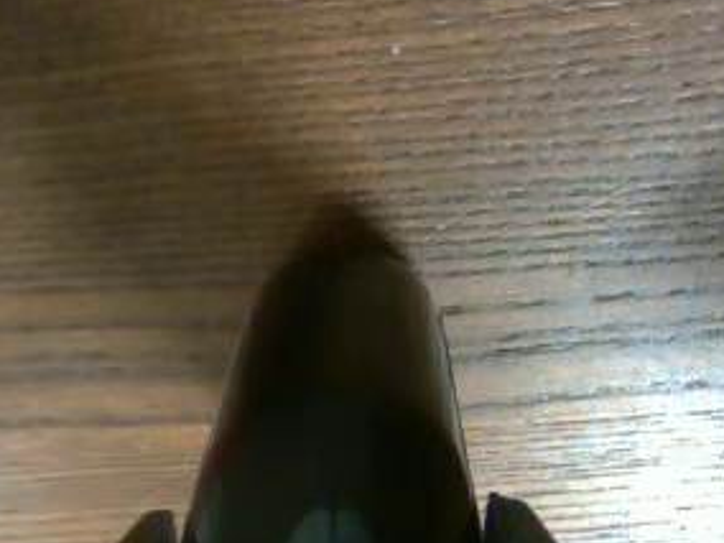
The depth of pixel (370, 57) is 133 millimeters.
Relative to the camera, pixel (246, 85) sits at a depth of 133 millimeters.
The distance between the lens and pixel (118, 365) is 151 millimeters.
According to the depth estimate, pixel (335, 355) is 105 millimeters from the camera.
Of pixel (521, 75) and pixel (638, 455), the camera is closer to pixel (521, 75).
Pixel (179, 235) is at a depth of 142 millimeters.
